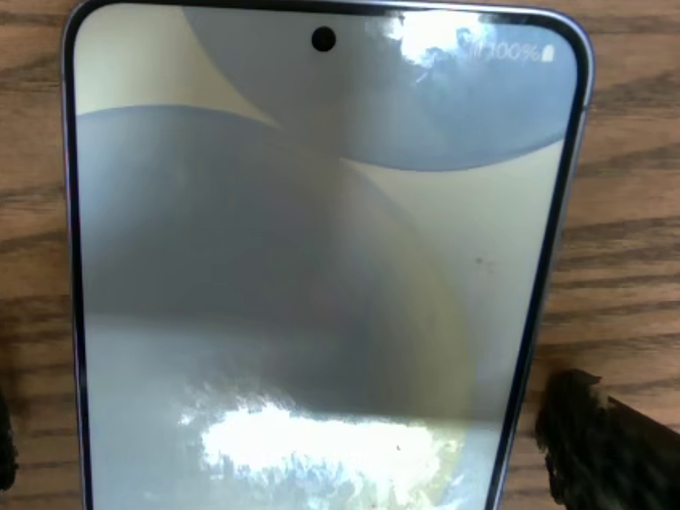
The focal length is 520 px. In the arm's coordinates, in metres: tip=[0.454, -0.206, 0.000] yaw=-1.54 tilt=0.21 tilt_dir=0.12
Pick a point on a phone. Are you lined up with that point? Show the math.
Phone: at (320, 142)
Going straight down, the gripper lands at: (258, 414)
Error right in the picture ≈ 0.009 m
Error up in the picture ≈ 0.049 m
Picture right, in the arm's axes = (cos(yaw), sin(yaw)) = (cos(-1.54), sin(-1.54)) = (0.031, -1.000)
Picture up, in the arm's axes = (-sin(yaw), cos(yaw)) = (1.000, 0.031)
Move = error right · picture right + error up · picture up = 0.009 · (0.031, -1.000) + 0.049 · (1.000, 0.031) = (0.049, -0.007) m
New position = tip + move = (0.454, -0.206) + (0.049, -0.007) = (0.503, -0.213) m
Length of the move = √(0.049² + (-0.007)²) = 0.049 m
Lined up (within 0.02 m)? 0.049 ≥ 0.02, so no
